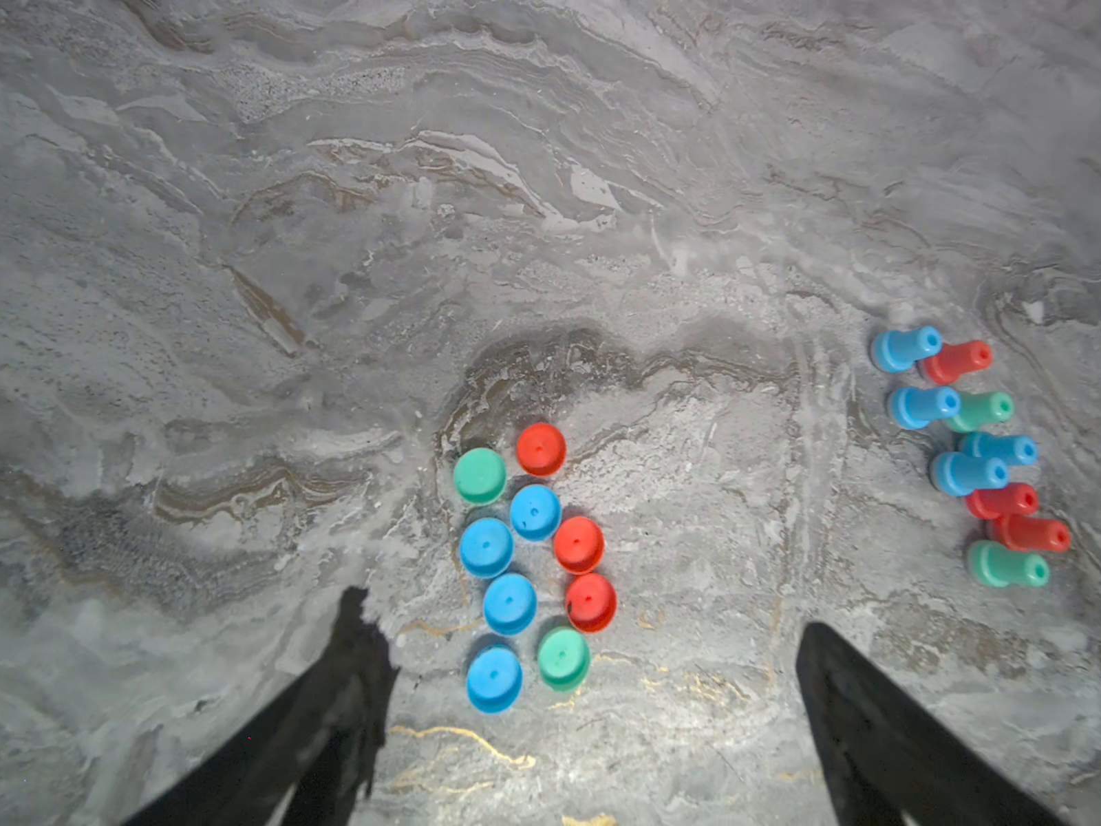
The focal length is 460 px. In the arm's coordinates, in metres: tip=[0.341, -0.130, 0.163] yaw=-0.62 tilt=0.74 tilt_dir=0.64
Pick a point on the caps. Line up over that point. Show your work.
Caps: at (510, 604)
Going straight down, the gripper lands at: (515, 564)
Offset right in the image ≈ -0.001 m
Offset up in the image ≈ -0.017 m
Image right, in the arm's axes = (cos(yaw), sin(yaw)) = (cos(-0.62), sin(-0.62)) = (0.814, -0.581)
Image up, in the arm's axes = (-sin(yaw), cos(yaw)) = (0.581, 0.814)
Move = offset right × image right + offset up × image up = -0.001 × (0.814, -0.581) + (-0.017) × (0.581, 0.814) = (-0.011, -0.013) m
Goal = tip + move = (0.341, -0.130) + (-0.011, -0.013) = (0.330, -0.143) m
Distance to move = √((-0.011)² + (-0.013)²) = 0.017 m
Lined up before moving (within 0.02 m)? 0.017 < 0.02, so yes
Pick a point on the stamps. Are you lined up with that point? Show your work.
Stamps: at (968, 470)
Going straight down, the gripper lands at: (515, 564)
Offset right in the image ≈ 0.271 m
Offset up in the image ≈ 0.046 m
Image right, in the arm's axes = (cos(yaw), sin(yaw)) = (cos(-0.62), sin(-0.62)) = (0.814, -0.581)
Image up, in the arm's axes = (-sin(yaw), cos(yaw)) = (0.581, 0.814)
Move = offset right × image right + offset up × image up = 0.271 × (0.814, -0.581) + 0.046 × (0.581, 0.814) = (0.247, -0.120) m
Goal = tip + move = (0.341, -0.130) + (0.247, -0.120) = (0.588, -0.250) m
Distance to move = √(0.247² + (-0.120)²) = 0.275 m
Lined up (within 0.02 m)? 0.275 ≥ 0.02, so no
